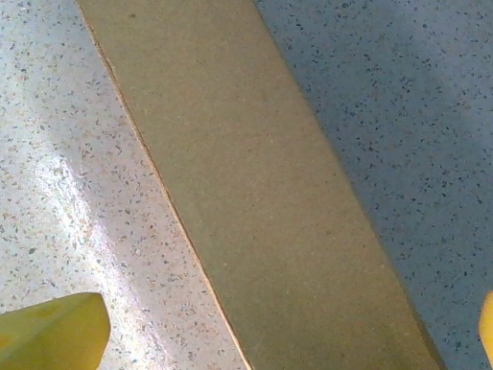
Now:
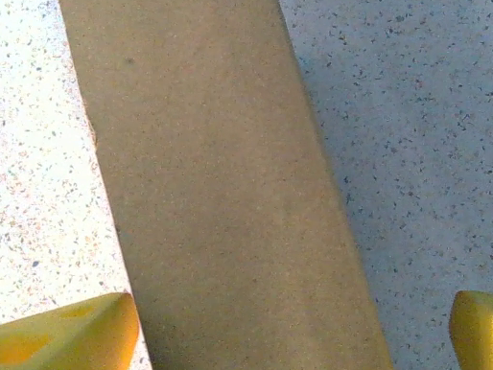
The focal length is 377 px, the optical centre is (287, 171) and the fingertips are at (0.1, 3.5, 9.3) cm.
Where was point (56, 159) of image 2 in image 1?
[46, 151]
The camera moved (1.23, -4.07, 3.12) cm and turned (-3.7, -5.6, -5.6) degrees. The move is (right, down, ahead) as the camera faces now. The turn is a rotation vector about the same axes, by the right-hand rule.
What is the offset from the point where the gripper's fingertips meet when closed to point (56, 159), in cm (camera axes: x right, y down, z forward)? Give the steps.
In image 1: (46, 151)
Lens distortion: small
Corrected for the turn = (46, 151) rotated by (3.7, 5.6, 5.6) degrees = (97, 108)
Parallax in y = 108 − 159 = -51 px
Pixels from centre = 108 − 171 = -63 px
Depth = (focal length × move down − pixels from centre × move ahead) / parallax = (377 × (-4.07) − (-63) × 3.12) / (-51) = (-1534.39 − (-196.56)) / (-51) = -1337.83 / (-51) = 26.2 cm
Right of the camera ≈ -16.3 cm
Down from the camera ≈ -0.8 cm
Offset = (right, down, depth) − fingertips = (-16.3, -0.8, 26.2) − (0.1, 3.5, 9.3) = (-16.4, -4.3, 16.9) cm
Would the fingertips close on that exact spot? no
